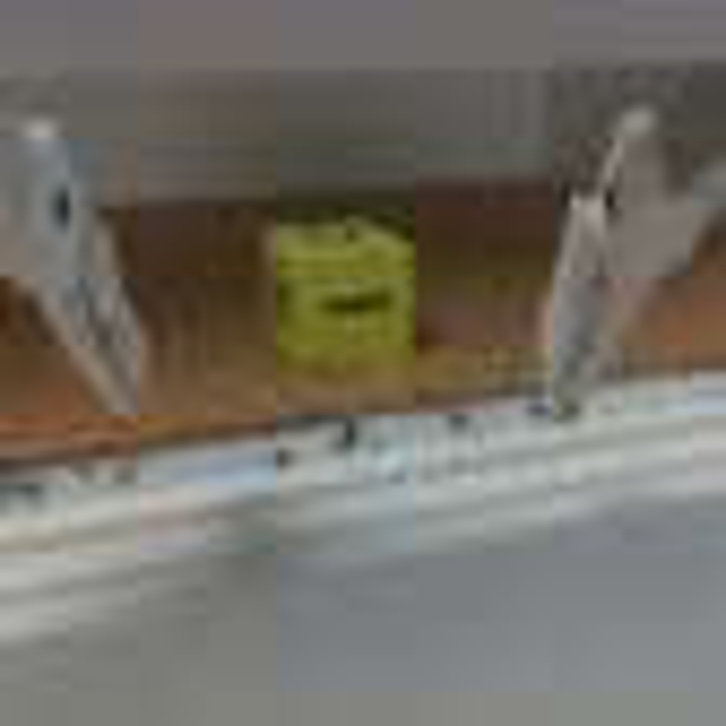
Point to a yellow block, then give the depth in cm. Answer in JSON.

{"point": [332, 289], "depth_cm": 25.4}

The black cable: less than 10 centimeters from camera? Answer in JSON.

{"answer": null}

